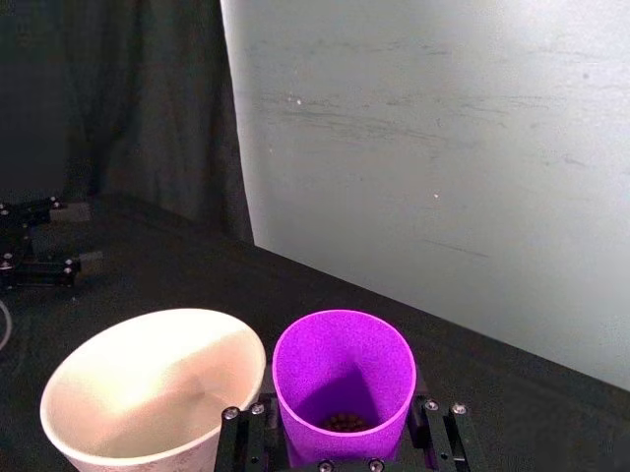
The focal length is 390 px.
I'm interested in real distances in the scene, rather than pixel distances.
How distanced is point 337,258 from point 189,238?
38.0 centimetres

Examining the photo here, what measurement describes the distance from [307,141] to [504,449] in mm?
684

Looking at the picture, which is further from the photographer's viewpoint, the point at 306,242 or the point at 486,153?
the point at 306,242

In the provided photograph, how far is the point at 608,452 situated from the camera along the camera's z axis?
0.289 meters

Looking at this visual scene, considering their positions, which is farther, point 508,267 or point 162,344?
point 508,267

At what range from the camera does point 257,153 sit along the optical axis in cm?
95.3

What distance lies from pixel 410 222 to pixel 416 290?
0.477 feet

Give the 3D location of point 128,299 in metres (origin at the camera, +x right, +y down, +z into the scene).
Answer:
(-0.226, 0.077, 0.470)

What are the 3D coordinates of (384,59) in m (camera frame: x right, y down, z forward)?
(0.124, -0.315, 0.685)

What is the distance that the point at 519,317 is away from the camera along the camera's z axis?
2.234ft

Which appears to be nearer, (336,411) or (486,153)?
(336,411)

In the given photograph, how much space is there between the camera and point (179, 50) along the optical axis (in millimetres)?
807

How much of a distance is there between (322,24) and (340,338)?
730mm

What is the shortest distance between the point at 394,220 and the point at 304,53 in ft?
1.261

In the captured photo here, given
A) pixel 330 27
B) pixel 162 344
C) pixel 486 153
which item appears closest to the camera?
pixel 162 344

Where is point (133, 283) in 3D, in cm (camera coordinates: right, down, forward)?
(-23.5, 6.1, 50.1)

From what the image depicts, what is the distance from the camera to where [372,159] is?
2.497 ft

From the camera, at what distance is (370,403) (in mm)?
170

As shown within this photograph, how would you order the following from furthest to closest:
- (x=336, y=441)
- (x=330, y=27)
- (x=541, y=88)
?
1. (x=330, y=27)
2. (x=541, y=88)
3. (x=336, y=441)

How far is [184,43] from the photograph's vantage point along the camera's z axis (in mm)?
805

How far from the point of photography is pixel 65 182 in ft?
2.620

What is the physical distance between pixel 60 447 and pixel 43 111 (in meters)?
0.748

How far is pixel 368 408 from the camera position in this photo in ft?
0.562
